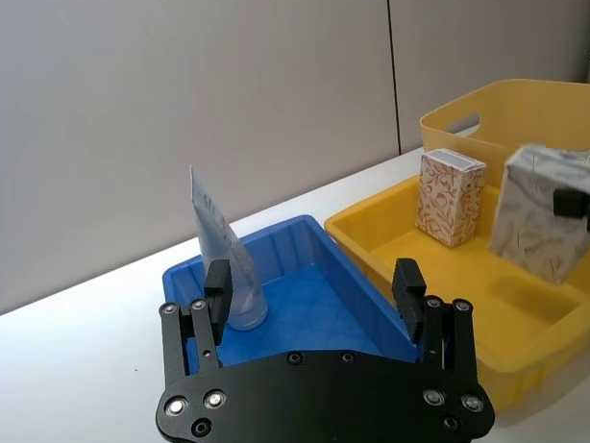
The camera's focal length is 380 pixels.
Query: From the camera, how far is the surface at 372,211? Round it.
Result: 0.43 metres
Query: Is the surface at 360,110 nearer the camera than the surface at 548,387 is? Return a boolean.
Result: False
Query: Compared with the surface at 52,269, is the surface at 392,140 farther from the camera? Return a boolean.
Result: True
